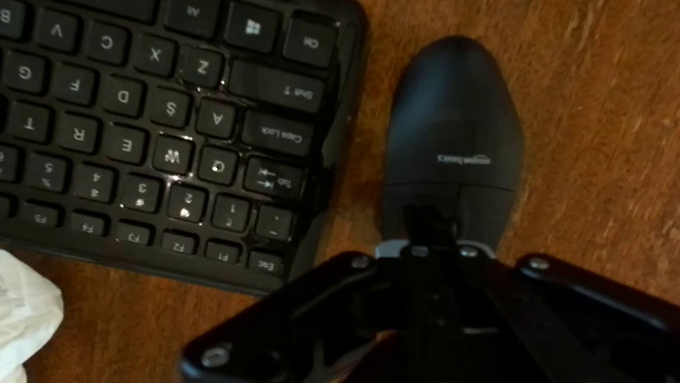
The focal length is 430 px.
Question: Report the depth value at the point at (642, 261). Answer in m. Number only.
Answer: 0.224

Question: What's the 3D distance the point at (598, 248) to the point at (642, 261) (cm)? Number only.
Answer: 2.6

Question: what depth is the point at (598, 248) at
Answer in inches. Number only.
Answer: 8.7

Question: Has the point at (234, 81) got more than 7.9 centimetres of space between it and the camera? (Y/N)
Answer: Y

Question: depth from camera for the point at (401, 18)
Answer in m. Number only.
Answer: 0.189

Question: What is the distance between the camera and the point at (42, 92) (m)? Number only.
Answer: 0.169

